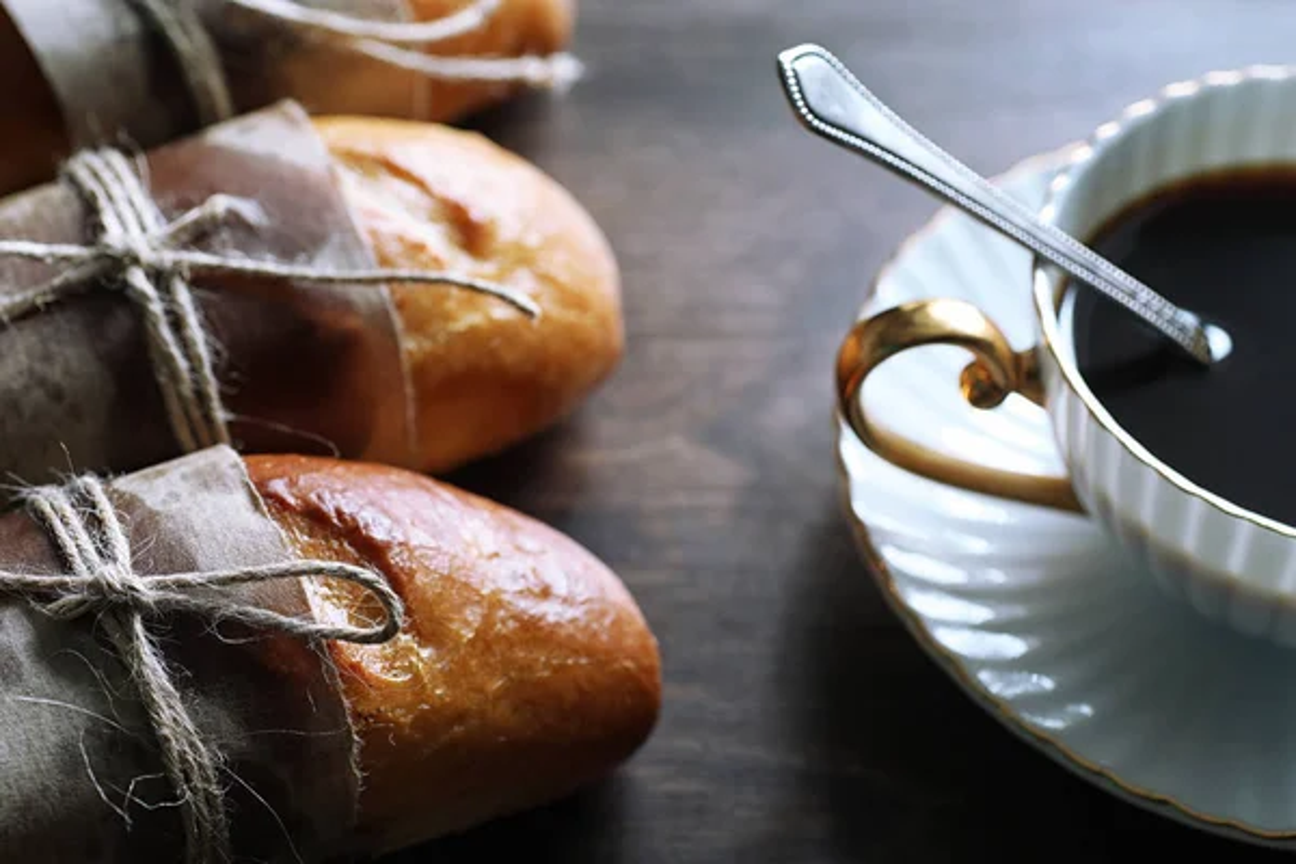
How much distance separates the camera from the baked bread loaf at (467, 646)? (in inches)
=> 15.4 in.
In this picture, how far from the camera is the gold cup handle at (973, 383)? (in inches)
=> 16.0 in.
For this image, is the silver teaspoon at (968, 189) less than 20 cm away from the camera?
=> No.
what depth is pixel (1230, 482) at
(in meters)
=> 0.392 m.
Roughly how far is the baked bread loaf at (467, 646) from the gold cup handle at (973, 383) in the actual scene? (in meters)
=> 0.095 m.
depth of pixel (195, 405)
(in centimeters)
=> 41.6 cm.
